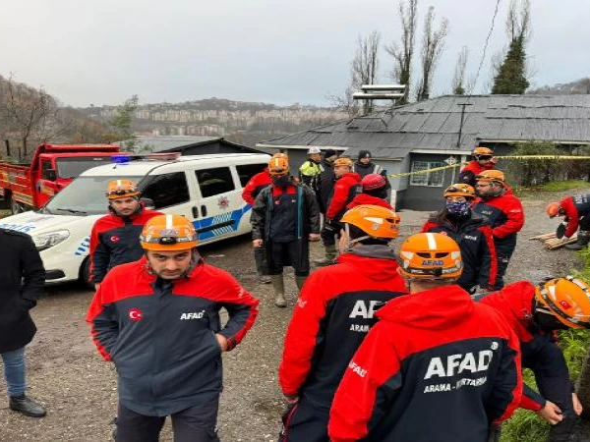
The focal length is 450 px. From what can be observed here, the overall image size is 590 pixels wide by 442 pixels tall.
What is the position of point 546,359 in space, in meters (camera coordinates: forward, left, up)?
(2.44, -1.36, -0.75)

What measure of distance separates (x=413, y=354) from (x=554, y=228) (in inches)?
393

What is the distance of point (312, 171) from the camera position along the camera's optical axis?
378 inches

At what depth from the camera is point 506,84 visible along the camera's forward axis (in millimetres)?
36711

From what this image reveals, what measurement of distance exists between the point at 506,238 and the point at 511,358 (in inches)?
131

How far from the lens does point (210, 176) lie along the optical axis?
806cm

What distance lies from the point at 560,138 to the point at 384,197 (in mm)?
16675

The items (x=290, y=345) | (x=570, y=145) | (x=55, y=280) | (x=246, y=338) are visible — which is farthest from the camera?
(x=570, y=145)

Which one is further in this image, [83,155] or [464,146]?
[464,146]

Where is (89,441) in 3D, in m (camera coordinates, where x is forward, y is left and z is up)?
(3.37, 1.52, -1.63)

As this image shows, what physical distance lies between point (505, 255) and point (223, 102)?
7155 centimetres

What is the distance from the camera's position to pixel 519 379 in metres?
1.99

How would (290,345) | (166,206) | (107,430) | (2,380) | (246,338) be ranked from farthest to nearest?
(166,206) → (246,338) → (2,380) → (107,430) → (290,345)

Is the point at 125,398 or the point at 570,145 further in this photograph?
the point at 570,145

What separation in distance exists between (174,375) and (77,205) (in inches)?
210

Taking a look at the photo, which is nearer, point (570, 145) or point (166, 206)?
point (166, 206)

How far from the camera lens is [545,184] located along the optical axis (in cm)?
1580

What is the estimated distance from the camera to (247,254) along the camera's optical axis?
8468 mm

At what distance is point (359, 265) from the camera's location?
224 centimetres

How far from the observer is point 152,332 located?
2285 millimetres

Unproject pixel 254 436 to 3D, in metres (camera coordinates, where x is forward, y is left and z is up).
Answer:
(3.43, 0.31, -1.63)

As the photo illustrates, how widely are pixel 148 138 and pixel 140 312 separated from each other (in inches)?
1180

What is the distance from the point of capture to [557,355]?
2438 mm
